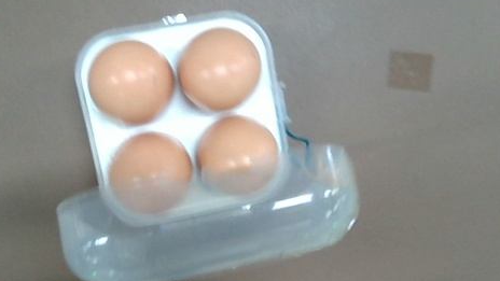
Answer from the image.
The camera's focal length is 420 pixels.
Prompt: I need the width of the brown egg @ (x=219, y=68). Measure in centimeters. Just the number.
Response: 4.0

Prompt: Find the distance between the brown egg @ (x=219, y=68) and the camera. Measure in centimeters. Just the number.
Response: 19.5

